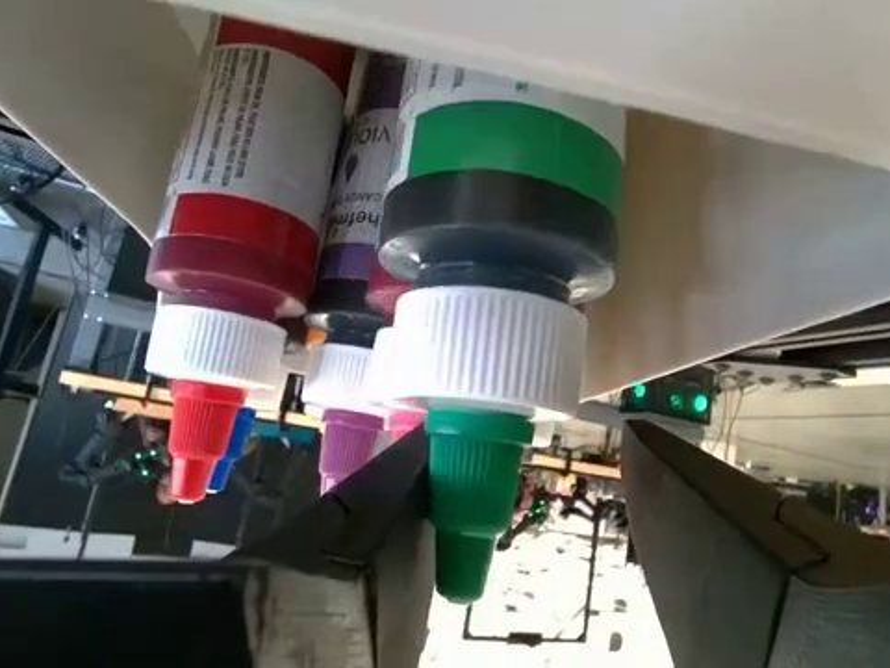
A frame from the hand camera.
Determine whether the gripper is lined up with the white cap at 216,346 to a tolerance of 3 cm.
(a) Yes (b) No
b
